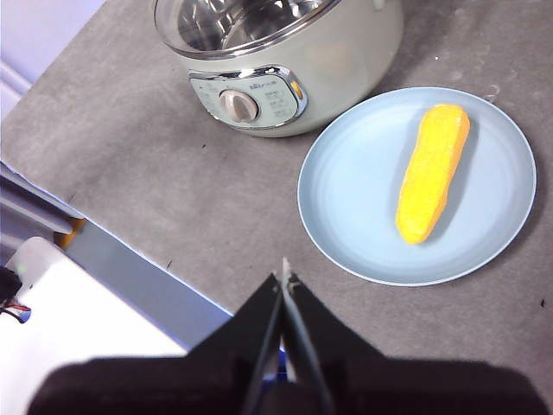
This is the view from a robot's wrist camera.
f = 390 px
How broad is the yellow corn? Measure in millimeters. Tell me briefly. About 36 mm across.
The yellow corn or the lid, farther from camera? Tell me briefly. The lid is further.
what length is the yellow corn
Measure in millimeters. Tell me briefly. It comes to about 130 mm.
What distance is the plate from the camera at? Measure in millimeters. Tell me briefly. Depth: 392 mm.
